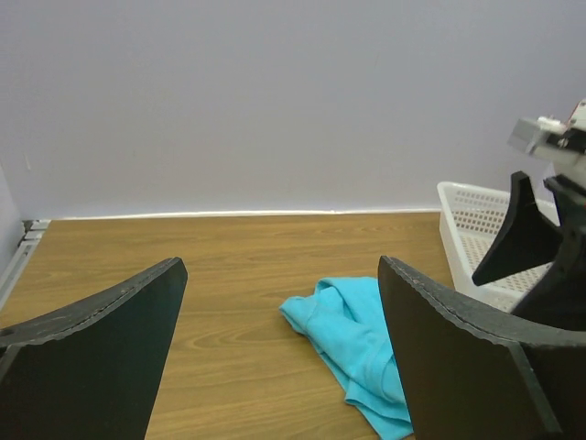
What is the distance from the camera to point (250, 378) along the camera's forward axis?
44.8 cm

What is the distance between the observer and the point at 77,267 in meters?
0.570

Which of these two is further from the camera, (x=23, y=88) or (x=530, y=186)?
(x=23, y=88)

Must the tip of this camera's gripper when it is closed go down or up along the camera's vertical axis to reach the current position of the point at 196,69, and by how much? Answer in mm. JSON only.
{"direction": "up", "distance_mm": 279}

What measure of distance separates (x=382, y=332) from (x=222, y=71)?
49.2 cm

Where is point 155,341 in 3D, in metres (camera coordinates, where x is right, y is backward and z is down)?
(-0.047, -0.118, 0.038)

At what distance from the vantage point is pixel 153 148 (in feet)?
2.160

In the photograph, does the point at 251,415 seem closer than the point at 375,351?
Yes

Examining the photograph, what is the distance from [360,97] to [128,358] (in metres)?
0.683

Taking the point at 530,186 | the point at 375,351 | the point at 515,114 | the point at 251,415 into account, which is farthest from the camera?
the point at 515,114

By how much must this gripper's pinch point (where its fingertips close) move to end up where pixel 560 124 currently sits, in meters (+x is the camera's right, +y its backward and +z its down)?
(0.202, -0.112, -0.091)

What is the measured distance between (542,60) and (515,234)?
604mm

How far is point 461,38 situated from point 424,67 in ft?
0.275

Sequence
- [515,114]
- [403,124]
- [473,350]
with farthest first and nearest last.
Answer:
1. [515,114]
2. [403,124]
3. [473,350]

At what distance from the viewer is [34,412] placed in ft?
0.215

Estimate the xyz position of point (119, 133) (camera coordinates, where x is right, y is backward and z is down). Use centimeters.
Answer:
(-31.2, -62.9, -16.2)

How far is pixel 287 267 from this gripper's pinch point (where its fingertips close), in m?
0.486

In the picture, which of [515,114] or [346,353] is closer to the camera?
[346,353]

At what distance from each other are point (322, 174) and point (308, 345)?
39.0cm

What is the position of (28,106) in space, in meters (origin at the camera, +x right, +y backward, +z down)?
(-0.432, -0.573, -0.192)

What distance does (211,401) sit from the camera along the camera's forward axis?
0.418 m

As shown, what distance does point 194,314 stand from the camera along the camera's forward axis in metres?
0.519

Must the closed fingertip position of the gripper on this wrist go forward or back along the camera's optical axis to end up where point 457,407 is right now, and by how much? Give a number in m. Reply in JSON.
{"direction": "back", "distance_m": 0.070}

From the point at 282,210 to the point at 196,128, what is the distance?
0.821 feet

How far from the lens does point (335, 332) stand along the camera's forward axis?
47.2 centimetres

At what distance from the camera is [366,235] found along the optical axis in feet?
2.452

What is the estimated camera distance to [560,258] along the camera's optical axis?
267 millimetres
